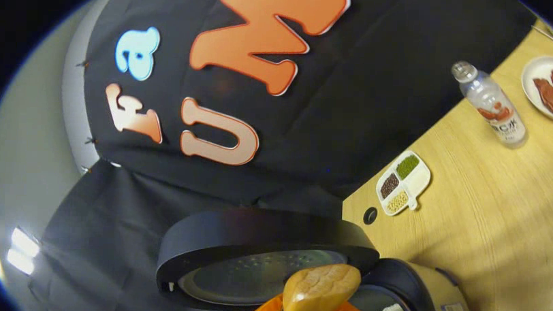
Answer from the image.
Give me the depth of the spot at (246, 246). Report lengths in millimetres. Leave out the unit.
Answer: 115
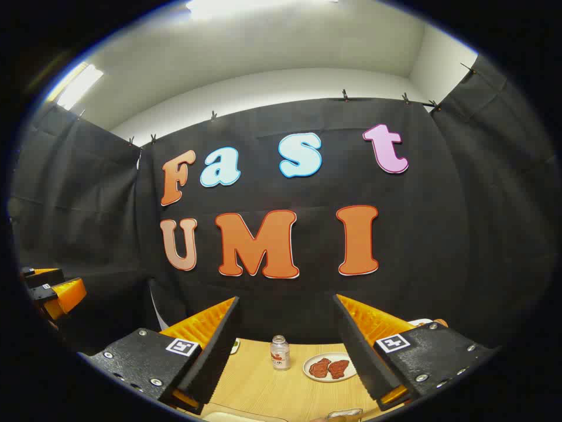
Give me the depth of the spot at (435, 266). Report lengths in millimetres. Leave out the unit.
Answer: 569
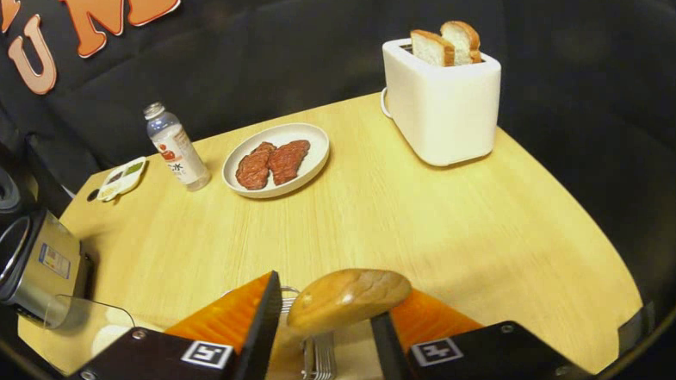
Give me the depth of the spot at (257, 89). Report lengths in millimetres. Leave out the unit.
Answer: 613
